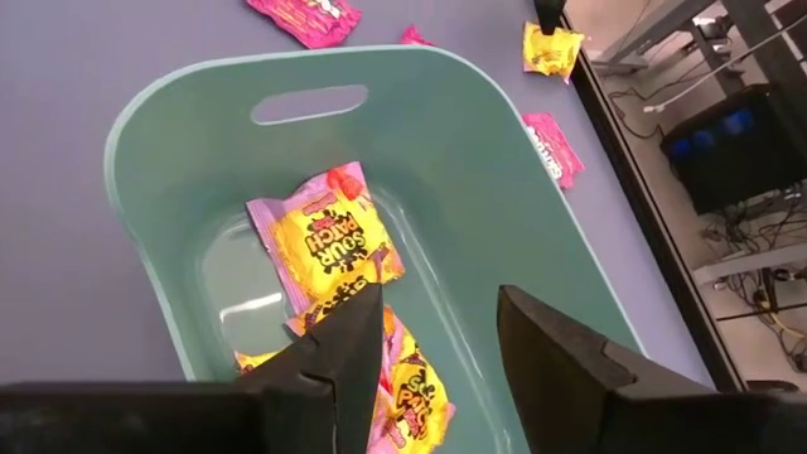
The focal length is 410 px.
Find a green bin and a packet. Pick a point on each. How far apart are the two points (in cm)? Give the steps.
Green bin: pixel (477, 218), depth ≈ 25.8 cm
Packet: pixel (550, 51), depth ≈ 44.2 cm
Offset across the image ≈ 21.8 cm
Depth offset = 44.2 - 25.8 = 18.4 cm
Distance = √(offset across the image² + depth offset²) = √(21.8² + 18.4²) = 28.5 cm
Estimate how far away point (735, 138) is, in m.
1.936
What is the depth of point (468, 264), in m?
0.275
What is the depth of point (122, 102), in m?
0.246
